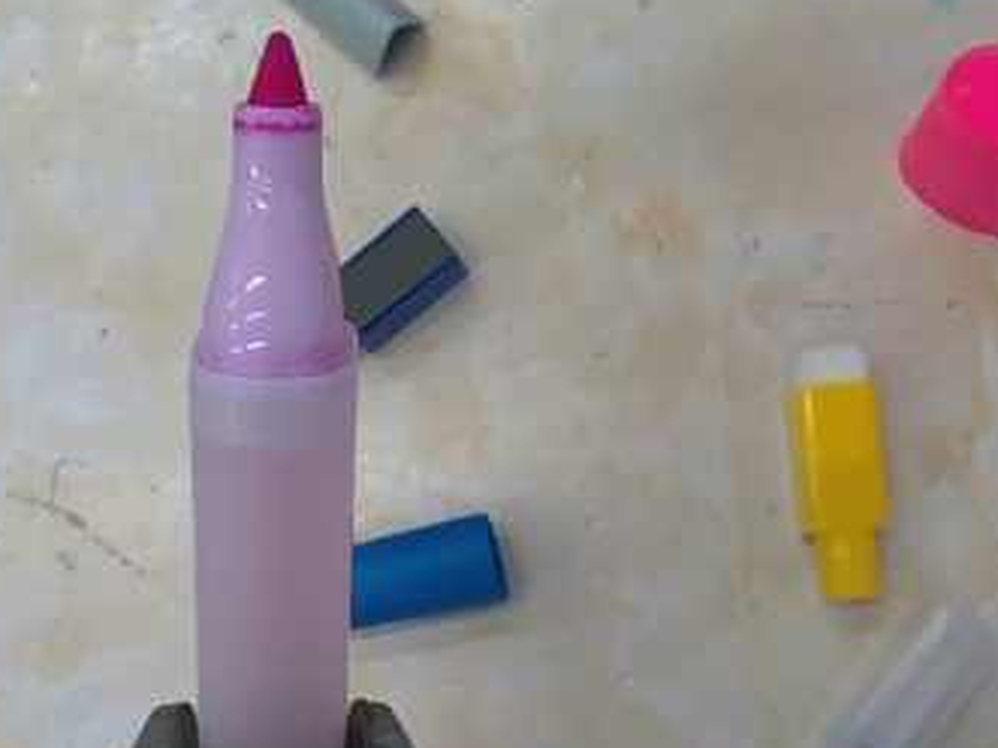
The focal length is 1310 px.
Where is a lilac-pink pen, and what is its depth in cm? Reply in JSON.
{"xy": [269, 372], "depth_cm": 10.4}
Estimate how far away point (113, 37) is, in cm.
25.2
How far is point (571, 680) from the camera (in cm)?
22.5
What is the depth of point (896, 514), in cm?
21.4
